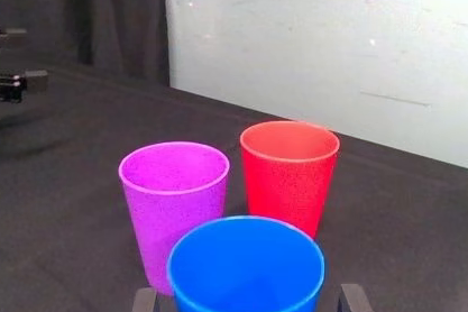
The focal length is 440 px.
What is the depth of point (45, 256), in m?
0.309
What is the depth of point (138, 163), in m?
0.274
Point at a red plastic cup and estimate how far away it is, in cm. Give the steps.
Position in the image: (290, 185)
Edges: (243, 161), (329, 185)
Apparent size = sqrt((329 - 243)^2 + (185 - 161)^2) = 89 px
Actual size: about 5.7 cm
Distance from the camera = focal length * actual size / apparent size = 440 * 5.7 / 89 = 28.2 cm
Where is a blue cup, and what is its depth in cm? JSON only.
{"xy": [245, 273], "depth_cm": 21.8}
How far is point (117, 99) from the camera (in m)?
0.604
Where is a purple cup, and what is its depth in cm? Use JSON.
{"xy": [173, 180], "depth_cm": 29.3}
